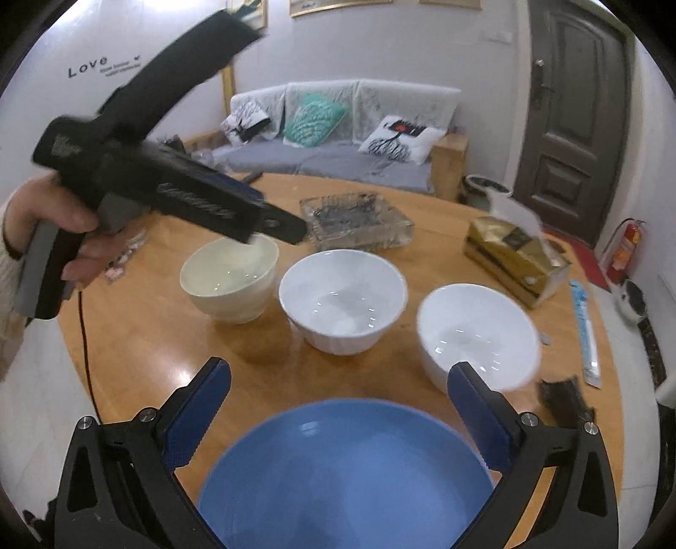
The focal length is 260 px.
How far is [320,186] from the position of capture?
62.0cm

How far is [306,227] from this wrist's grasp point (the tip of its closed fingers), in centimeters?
9.2

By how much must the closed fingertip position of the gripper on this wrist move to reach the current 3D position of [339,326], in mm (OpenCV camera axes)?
(2, 5, 146)

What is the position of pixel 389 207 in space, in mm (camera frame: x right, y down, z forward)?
(89, -136, 421)

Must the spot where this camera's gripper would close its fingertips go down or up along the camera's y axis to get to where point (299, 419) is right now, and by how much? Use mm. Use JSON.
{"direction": "down", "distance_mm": 61}

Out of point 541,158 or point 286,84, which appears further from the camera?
point 286,84

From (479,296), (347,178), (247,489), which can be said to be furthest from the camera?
(347,178)

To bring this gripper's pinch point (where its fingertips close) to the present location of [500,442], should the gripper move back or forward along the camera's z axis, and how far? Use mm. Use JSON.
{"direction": "back", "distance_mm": 69}

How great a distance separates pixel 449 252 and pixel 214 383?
0.394 meters

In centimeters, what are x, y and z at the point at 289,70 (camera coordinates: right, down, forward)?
(-37.3, -169.7, 147.9)

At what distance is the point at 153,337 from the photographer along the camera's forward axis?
269 millimetres

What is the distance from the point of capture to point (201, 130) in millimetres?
1739

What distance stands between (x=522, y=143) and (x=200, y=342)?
6.077 feet

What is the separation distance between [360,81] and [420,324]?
174.0cm

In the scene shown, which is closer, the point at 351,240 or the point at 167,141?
the point at 351,240

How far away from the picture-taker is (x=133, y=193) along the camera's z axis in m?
0.075

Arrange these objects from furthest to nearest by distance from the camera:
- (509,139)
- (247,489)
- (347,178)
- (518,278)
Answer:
1. (509,139)
2. (347,178)
3. (518,278)
4. (247,489)

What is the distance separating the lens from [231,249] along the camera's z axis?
1.044 feet

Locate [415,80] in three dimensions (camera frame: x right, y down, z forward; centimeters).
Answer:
(49.5, -131.3, 120.9)

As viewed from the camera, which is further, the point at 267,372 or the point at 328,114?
the point at 328,114

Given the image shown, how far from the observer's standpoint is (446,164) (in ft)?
2.849

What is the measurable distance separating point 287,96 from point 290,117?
18.5cm

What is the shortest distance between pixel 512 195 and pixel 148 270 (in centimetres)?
210.8

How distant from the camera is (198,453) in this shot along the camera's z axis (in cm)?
17.2

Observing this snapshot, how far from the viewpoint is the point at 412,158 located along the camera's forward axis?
1.191 meters

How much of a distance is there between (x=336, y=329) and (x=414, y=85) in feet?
5.359

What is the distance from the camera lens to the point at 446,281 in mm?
342
